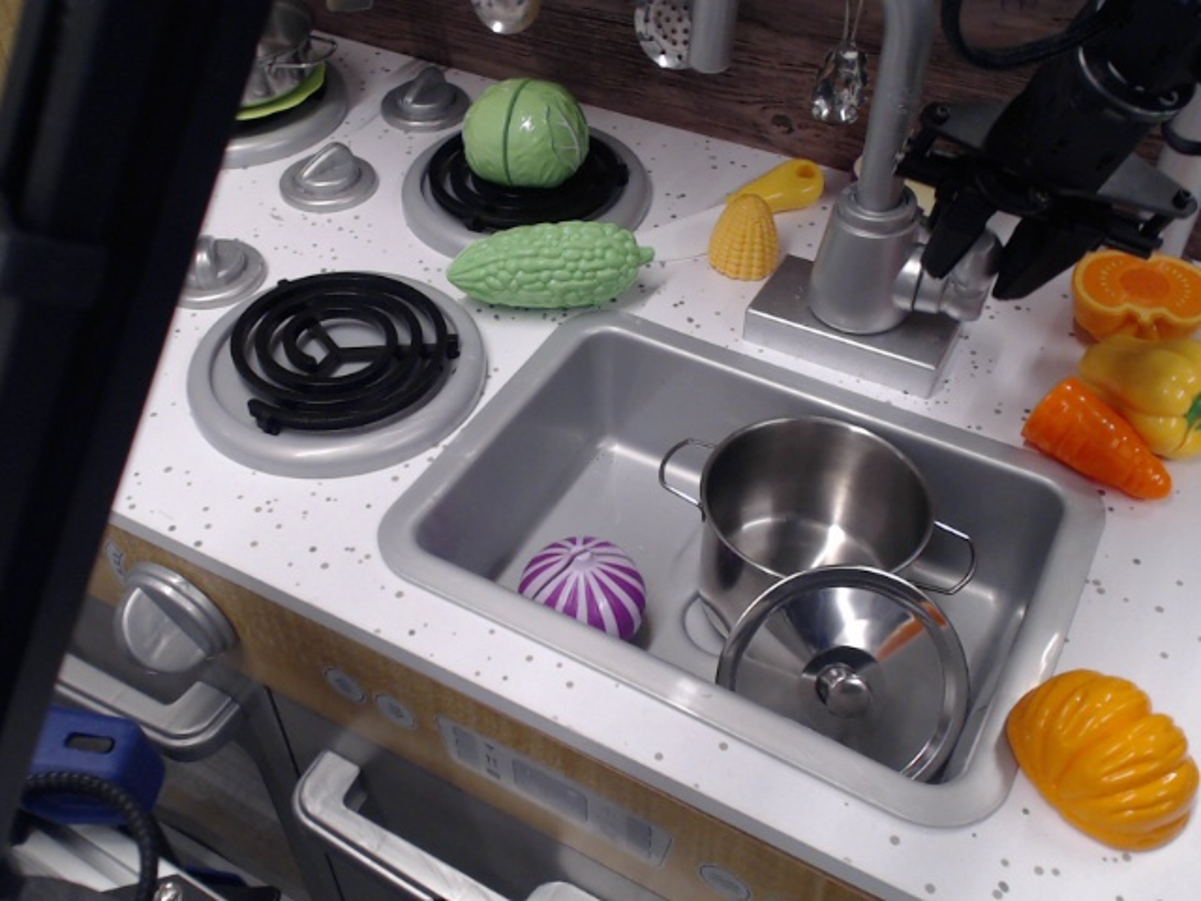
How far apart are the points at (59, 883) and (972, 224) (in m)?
0.357
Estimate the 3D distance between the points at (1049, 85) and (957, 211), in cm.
5.1
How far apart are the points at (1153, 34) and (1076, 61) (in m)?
0.024
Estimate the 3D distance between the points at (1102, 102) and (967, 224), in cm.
7.1
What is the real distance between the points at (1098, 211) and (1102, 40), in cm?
7.1
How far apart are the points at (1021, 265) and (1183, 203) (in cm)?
6.0
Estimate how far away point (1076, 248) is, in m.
0.420
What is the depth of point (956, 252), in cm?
43.7
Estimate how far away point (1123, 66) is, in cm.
35.9
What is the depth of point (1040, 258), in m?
0.431
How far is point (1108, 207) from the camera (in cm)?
41.5
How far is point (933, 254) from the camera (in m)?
0.442
